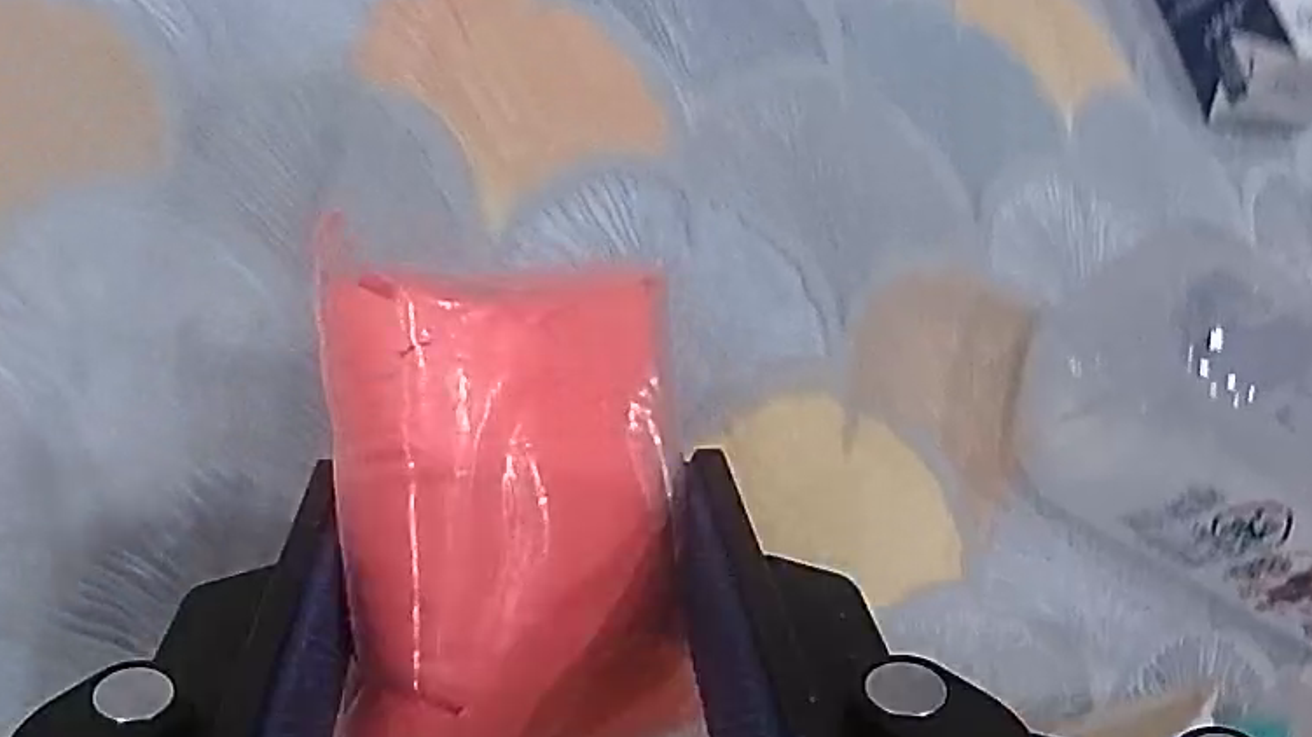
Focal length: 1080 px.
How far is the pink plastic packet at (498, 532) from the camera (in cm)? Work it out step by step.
True size ~ 3.4 cm
Opposite edges: (338, 532), (671, 534)
Size in pixels = sqrt((671 - 338)**2 + (534 - 532)**2) = 333 px
Distance from the camera = focal length * true size / size in pixels = 1080 * 3.4 / 333 = 11.0 cm
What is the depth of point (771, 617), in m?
0.086
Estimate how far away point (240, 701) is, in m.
0.076
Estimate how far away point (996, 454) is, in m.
0.181
